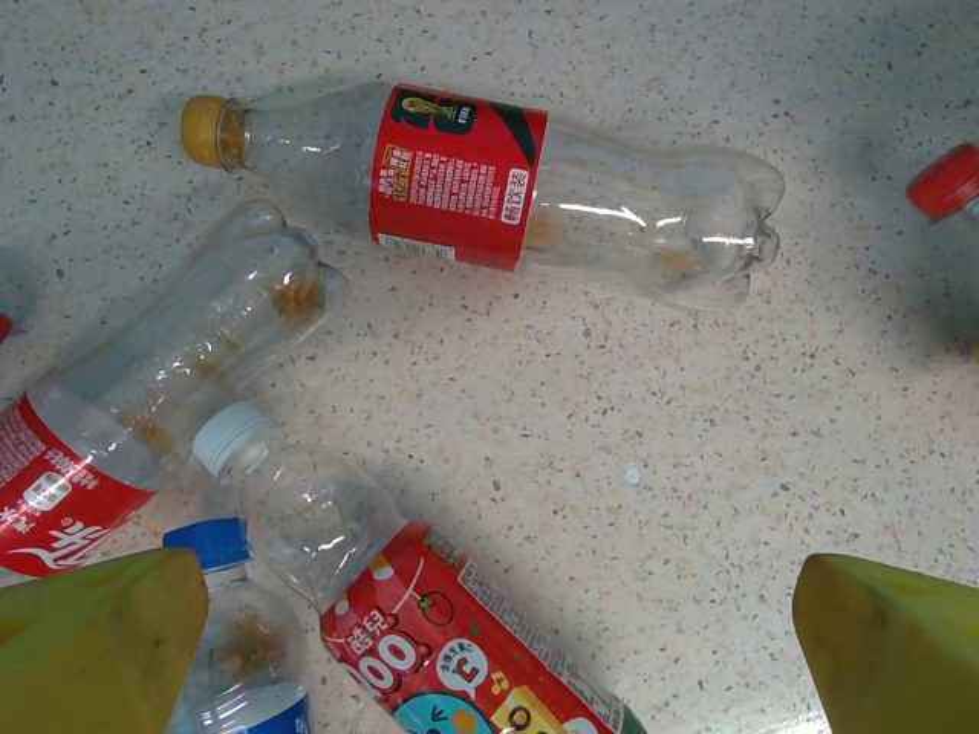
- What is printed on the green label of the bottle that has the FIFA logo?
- The label with the FIFA logo is mainly red, not green.
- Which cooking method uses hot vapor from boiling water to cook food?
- Steaming
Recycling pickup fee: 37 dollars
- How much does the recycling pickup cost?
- The recycling pickup costs 37 dollars.
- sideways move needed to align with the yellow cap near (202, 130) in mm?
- left by 127 millimeters
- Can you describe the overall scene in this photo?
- Several clear plastic drink bottles with colored caps and labels lie on a pale speckled surface. Some are cut off by the edges of the view, and two yellowish gripper fingers reach in from the lower left and lower right corners.
